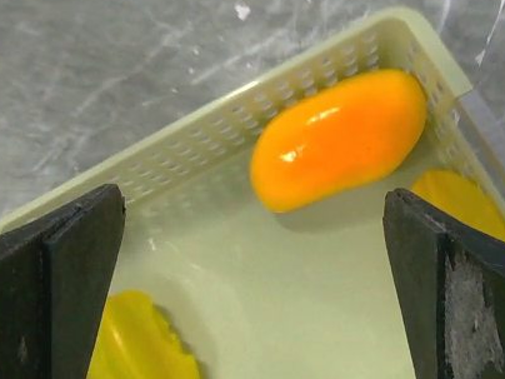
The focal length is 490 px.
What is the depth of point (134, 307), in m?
0.32
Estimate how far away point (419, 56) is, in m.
0.28
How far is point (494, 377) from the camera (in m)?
0.08
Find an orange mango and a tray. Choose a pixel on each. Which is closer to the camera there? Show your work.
Orange mango: at (346, 135), depth ≈ 29.7 cm
Tray: at (283, 304), depth ≈ 33.0 cm
Compare the depths: 29.7 < 33.0
Answer: orange mango
